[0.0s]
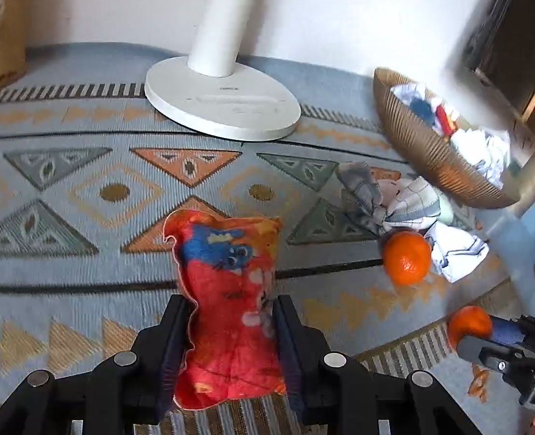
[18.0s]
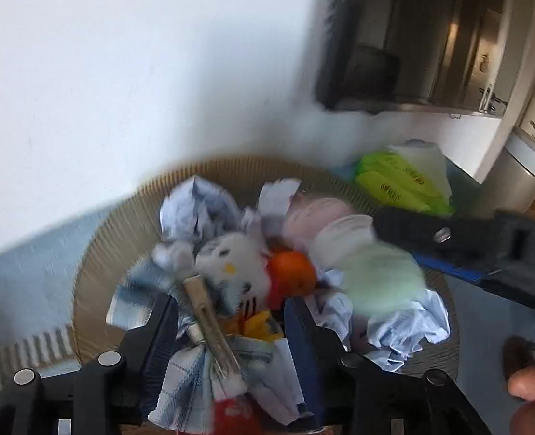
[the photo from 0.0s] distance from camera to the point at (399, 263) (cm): 18.5
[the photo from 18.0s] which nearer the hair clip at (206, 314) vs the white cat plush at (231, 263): hair clip
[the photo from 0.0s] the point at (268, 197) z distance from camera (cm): 20.6
